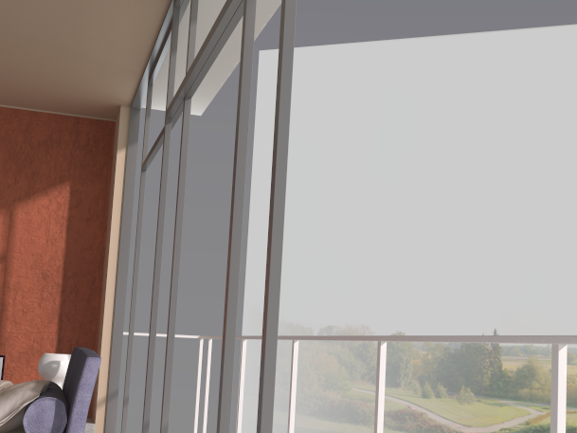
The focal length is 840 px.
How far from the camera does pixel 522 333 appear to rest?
2243 centimetres

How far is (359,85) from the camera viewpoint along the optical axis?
25604mm

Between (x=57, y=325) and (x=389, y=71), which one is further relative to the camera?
(x=389, y=71)

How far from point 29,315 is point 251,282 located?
18.1 m

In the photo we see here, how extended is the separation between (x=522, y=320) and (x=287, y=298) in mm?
7060

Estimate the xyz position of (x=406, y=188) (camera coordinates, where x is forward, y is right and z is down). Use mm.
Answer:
(24460, 3468, -834)

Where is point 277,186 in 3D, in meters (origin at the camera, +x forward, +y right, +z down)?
(2.61, -0.03, -0.09)

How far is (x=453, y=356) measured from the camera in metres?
23.1

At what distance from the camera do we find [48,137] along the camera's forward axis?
828 cm

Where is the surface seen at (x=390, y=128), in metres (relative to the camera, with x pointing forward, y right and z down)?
(24.96, 3.05, -2.62)

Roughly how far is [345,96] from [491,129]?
466 cm

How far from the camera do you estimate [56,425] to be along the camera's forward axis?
371 cm

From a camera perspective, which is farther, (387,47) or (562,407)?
(387,47)

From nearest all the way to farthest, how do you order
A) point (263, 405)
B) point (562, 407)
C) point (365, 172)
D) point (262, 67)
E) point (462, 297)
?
point (562, 407), point (263, 405), point (462, 297), point (365, 172), point (262, 67)

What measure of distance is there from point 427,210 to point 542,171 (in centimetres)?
341

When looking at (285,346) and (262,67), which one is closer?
(285,346)

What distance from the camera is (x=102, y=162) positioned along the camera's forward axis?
27.5 feet

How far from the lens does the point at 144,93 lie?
24.3 ft

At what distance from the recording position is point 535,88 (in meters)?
23.4

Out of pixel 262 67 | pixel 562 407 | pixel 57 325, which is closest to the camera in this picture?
pixel 562 407

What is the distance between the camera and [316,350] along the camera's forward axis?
24.7 metres

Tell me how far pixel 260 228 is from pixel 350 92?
501 cm

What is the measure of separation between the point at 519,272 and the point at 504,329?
1.62m
